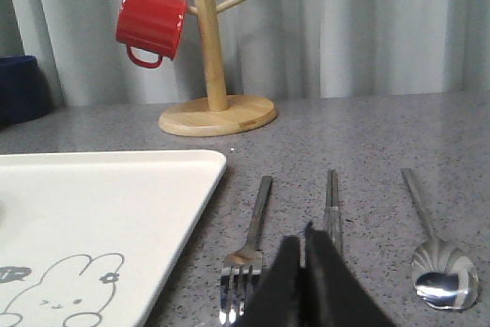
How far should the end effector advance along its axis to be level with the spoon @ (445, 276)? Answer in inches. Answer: Still 4.8 inches.
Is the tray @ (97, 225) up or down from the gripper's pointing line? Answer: You'd move down.
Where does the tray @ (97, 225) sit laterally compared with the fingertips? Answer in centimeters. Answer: 15.6 centimeters left.
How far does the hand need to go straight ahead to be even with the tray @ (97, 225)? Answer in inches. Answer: Estimated 8.2 inches.
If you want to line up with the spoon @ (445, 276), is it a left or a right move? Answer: Right for the spoon @ (445, 276).
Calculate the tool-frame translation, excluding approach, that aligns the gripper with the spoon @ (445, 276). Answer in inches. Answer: It's 3.1 inches right and 3.6 inches down.
